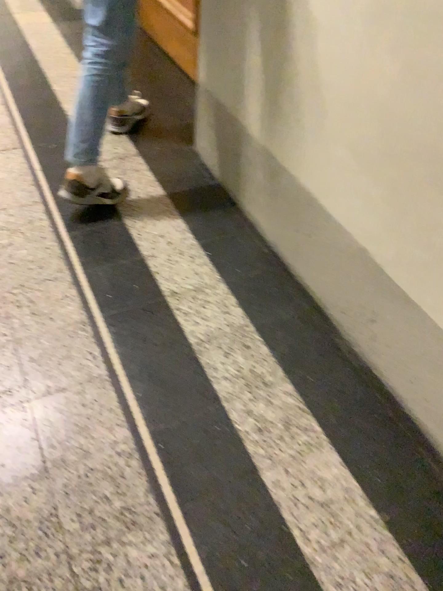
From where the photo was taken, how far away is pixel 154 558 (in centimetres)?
100

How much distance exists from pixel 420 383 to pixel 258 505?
1.66ft

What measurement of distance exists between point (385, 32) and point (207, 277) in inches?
33.2

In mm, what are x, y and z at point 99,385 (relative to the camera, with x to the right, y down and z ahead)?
(-316, 250, 1273)

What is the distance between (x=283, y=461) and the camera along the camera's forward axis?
3.85 ft

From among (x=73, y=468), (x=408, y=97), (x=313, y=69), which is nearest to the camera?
(x=408, y=97)

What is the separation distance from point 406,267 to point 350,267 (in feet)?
0.83

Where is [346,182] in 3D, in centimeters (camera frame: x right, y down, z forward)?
(33, -28, 130)

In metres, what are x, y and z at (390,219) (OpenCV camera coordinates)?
(0.40, -0.17, 1.16)

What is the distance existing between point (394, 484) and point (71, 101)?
7.03ft

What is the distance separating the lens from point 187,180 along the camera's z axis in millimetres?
1972

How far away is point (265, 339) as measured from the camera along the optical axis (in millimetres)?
1427

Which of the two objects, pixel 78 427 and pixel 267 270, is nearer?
pixel 78 427

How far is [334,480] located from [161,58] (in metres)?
2.37

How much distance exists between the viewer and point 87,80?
4.99 feet

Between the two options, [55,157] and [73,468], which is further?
[55,157]

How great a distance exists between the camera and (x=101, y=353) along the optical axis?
1349 millimetres

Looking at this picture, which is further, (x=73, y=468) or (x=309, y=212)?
(x=309, y=212)

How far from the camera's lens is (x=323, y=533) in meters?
1.07

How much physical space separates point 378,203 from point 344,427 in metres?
0.57

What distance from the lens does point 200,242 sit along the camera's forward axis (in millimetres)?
1708

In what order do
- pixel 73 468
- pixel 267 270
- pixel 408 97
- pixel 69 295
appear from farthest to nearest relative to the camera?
pixel 267 270, pixel 69 295, pixel 73 468, pixel 408 97

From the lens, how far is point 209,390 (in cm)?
129
